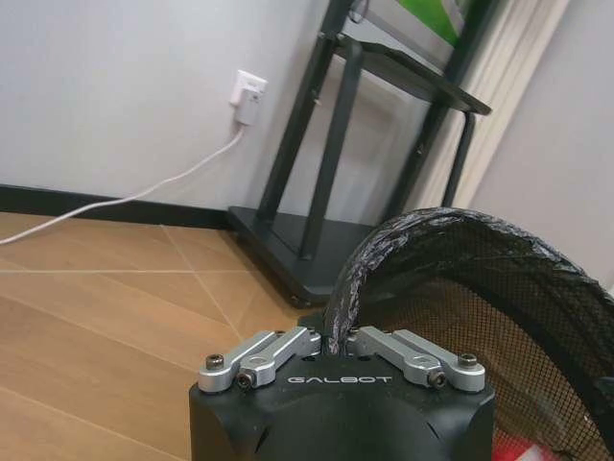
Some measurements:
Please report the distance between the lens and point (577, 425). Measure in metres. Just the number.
0.251
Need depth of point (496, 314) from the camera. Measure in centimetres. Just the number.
28.2
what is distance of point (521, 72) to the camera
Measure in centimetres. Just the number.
138.5
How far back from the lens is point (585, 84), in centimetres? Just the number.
134.1
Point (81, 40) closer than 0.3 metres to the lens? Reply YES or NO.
NO.
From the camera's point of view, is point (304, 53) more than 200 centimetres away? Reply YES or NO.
NO.
